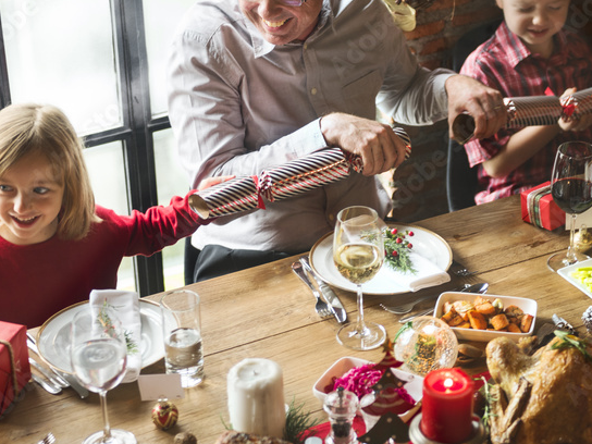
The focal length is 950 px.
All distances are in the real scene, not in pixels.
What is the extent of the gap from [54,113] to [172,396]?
0.73 metres

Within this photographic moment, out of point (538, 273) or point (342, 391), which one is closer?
point (342, 391)

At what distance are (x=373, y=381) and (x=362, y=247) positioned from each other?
267mm

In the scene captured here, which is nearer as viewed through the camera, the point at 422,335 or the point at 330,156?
the point at 422,335

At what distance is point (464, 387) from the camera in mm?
1292

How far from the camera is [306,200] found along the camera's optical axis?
2500mm

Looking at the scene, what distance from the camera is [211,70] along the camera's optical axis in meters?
2.43

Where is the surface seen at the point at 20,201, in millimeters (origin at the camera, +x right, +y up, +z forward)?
(-586, 43, 2031)

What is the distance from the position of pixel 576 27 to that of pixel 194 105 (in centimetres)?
181

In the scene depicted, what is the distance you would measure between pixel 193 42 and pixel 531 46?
1041 millimetres

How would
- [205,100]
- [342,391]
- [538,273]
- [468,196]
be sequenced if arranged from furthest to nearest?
[468,196]
[205,100]
[538,273]
[342,391]

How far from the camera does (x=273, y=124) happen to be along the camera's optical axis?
2545mm

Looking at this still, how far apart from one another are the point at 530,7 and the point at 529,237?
0.85 m

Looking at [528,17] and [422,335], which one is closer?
[422,335]

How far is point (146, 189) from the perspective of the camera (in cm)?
311

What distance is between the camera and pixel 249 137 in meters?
2.55

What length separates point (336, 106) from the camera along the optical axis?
2.59 metres

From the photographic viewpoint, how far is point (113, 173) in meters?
3.07

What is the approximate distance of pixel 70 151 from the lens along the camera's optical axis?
210cm

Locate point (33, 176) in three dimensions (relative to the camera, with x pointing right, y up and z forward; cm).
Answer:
(-56, 10, 203)

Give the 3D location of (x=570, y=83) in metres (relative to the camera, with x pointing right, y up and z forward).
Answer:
(0.85, 0.43, 2.88)

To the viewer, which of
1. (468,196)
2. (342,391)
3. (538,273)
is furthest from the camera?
(468,196)

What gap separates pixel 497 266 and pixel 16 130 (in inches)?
42.5
